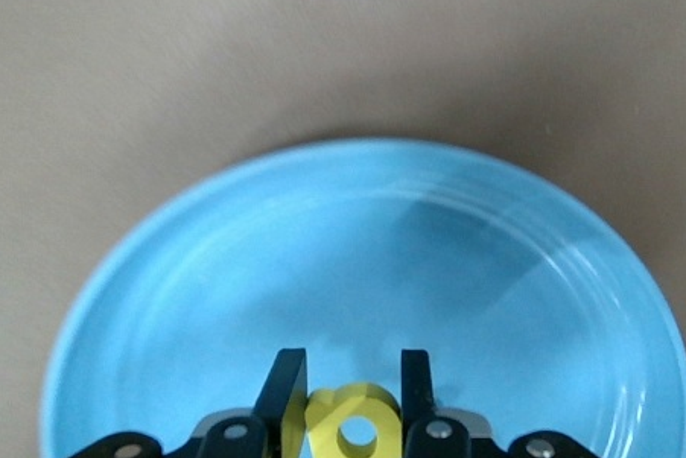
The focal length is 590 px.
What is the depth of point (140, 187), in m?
0.18
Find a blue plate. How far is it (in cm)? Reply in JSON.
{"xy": [350, 251], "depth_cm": 18.3}
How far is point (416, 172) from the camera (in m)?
0.17
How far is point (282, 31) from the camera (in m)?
0.17
